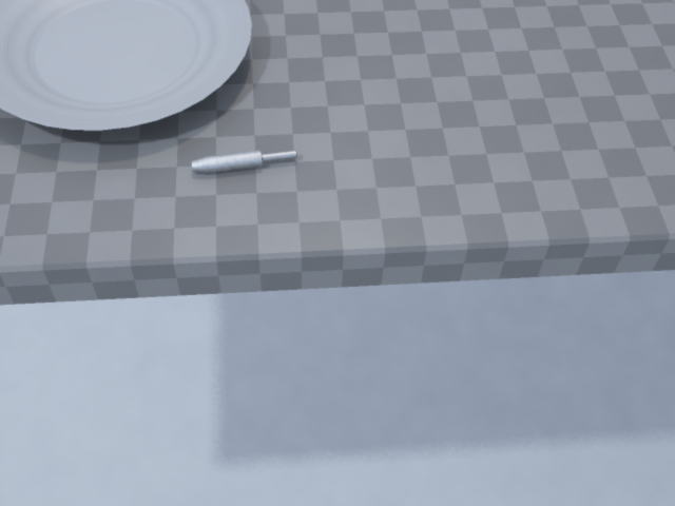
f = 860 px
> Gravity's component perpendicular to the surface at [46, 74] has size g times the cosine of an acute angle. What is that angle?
1°.
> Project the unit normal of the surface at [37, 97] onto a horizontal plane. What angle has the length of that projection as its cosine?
68°.
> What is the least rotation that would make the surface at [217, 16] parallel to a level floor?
21°.
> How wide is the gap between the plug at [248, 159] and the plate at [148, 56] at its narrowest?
0.026 m.
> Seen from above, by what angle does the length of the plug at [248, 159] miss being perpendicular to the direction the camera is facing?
11°.
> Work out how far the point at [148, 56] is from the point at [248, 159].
0.098 m.
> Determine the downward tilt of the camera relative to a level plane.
53°.
